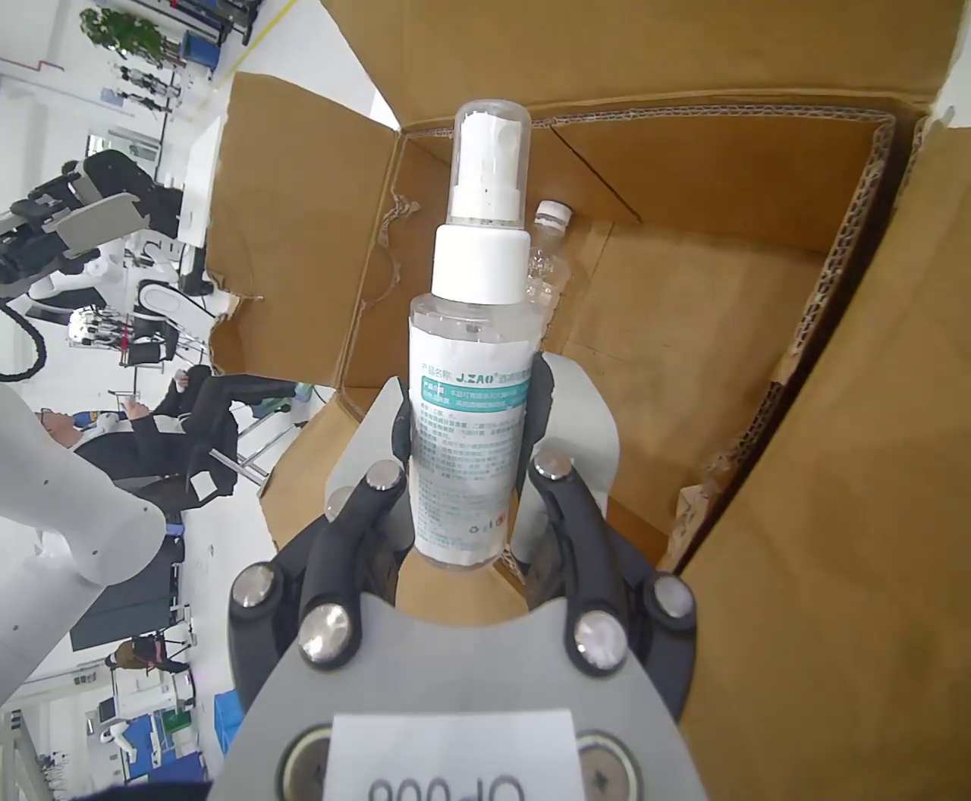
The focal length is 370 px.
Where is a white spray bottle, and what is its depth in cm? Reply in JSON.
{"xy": [474, 365], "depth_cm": 10.2}
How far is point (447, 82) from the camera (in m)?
0.21
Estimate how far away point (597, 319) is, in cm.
32.4
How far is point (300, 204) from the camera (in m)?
0.28
